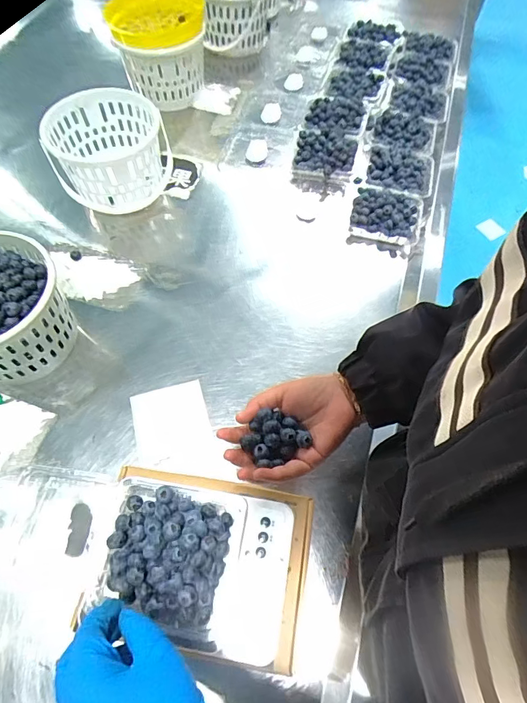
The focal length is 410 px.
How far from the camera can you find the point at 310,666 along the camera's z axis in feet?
1.388

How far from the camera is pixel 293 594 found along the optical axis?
1.328ft

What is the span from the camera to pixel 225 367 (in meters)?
0.572

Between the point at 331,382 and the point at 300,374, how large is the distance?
6.68 inches

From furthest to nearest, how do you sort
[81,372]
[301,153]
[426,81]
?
1. [426,81]
2. [301,153]
3. [81,372]

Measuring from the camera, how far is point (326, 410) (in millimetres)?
394

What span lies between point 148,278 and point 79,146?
1.114ft

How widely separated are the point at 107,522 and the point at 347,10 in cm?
179.4

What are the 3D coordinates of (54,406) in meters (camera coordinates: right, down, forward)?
(-0.281, 0.073, 0.549)

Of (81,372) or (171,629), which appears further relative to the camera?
(81,372)

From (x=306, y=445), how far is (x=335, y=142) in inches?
23.49

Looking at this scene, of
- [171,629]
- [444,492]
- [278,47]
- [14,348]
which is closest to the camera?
[444,492]

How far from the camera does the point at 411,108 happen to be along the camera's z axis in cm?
81.8

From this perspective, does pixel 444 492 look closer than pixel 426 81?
Yes

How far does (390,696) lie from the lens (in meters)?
0.267

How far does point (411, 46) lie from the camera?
0.939 metres

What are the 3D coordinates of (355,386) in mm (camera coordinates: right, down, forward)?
(87, 33, 387)

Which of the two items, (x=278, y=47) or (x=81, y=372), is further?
(x=278, y=47)

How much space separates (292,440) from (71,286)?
47.1 centimetres

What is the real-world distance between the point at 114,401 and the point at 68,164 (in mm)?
388

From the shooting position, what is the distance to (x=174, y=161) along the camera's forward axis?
72.2cm

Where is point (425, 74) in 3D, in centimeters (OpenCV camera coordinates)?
(35.3, -60.3, 88.9)

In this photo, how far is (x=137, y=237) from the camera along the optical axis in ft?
2.653
